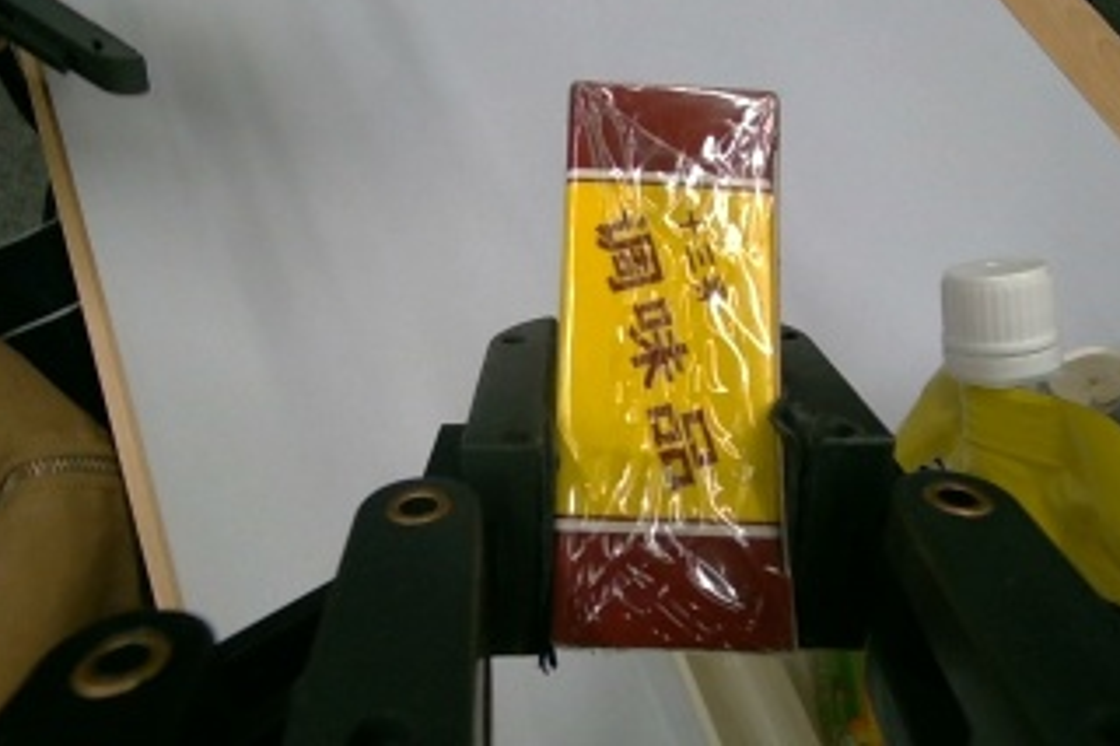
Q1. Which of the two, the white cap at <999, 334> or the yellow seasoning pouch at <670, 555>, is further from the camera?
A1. The white cap

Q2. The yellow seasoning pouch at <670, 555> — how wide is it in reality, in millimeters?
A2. 25 mm

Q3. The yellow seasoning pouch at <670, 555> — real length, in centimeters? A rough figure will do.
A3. 7 cm

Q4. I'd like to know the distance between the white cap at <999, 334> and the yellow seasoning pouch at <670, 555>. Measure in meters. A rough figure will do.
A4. 0.09 m

